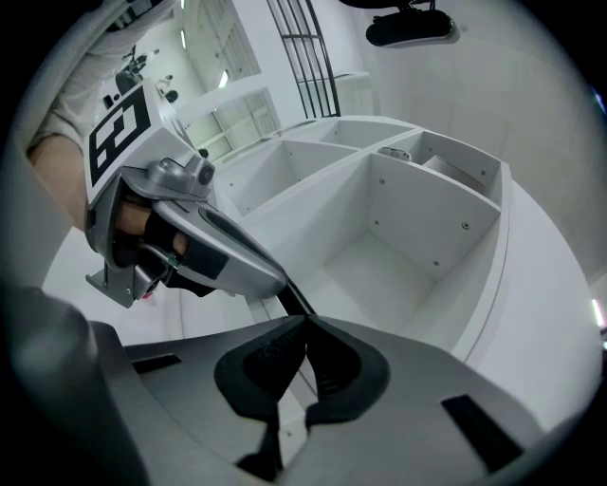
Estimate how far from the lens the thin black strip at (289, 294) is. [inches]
4.7
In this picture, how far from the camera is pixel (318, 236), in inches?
13.0
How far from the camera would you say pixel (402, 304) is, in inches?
11.6
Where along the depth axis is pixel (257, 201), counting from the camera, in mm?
652
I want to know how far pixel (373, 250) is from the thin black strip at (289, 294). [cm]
35.2
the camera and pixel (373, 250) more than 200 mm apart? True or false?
true
